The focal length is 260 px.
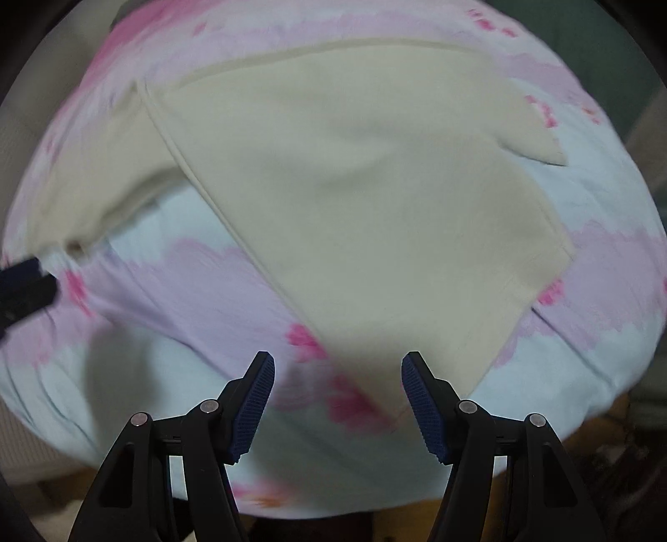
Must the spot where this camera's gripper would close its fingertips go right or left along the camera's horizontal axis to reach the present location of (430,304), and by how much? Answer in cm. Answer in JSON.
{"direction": "right", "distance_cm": 6.4}

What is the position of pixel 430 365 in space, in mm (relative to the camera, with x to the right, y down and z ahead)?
(62, 52, 159)

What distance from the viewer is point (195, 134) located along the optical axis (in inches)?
7.75

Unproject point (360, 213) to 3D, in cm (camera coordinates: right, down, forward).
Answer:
(1.7, -5.4, 18.6)

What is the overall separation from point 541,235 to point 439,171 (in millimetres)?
108

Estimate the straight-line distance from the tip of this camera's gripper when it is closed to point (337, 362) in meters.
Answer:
0.037

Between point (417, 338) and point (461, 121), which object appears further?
point (461, 121)

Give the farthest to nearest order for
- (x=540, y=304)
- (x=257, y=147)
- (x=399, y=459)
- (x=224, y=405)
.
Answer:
(x=257, y=147), (x=540, y=304), (x=399, y=459), (x=224, y=405)

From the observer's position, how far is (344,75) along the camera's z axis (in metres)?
0.207

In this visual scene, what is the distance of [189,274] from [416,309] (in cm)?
17.7

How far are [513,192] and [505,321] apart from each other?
11.4 cm

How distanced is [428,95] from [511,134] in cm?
9.9

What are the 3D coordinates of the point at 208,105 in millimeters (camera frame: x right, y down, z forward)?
(-142, -200, 204)

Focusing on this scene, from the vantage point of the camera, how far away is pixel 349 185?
7.41 inches

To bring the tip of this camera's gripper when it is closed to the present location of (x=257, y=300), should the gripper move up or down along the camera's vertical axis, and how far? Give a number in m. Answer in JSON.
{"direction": "up", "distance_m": 0.027}

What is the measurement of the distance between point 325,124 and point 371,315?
0.167 meters

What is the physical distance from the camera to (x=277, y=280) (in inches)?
7.18

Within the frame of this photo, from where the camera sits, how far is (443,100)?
0.199 meters

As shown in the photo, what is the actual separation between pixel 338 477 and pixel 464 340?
130mm

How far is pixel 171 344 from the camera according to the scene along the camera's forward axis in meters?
0.169

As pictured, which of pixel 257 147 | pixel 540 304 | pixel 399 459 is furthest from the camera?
pixel 257 147

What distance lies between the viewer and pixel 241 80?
8.23 inches

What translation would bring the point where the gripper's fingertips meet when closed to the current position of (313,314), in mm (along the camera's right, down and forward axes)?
(-18, -18, 43)

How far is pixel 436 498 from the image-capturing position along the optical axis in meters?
0.132

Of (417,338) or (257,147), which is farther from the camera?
(257,147)

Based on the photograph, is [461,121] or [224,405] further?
[461,121]

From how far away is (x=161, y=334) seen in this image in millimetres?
173
